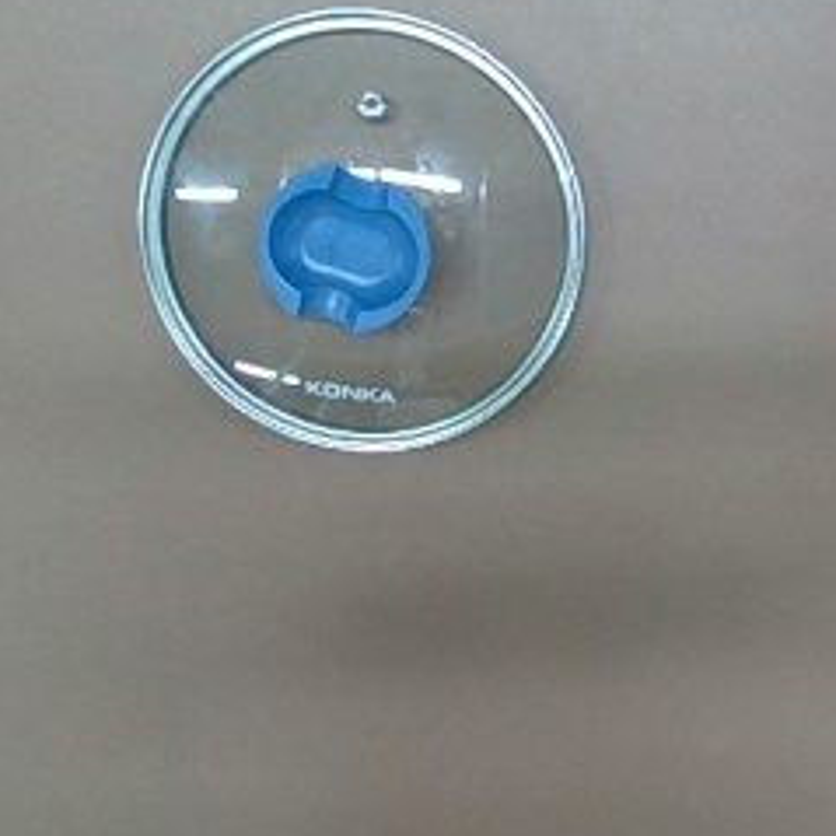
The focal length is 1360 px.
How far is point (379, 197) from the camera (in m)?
0.49
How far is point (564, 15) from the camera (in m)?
0.51
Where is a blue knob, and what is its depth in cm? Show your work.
Pixel: (344, 243)
Edges: (262, 222), (425, 277)
Apparent size = sqrt((425 - 262)^2 + (277 - 222)^2) = 172 px
Physical size ≈ 6.2 cm
Depth = focal length * physical size / apparent size = 1360 * 6.2 / 172 = 49.0 cm
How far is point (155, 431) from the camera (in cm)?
54.9
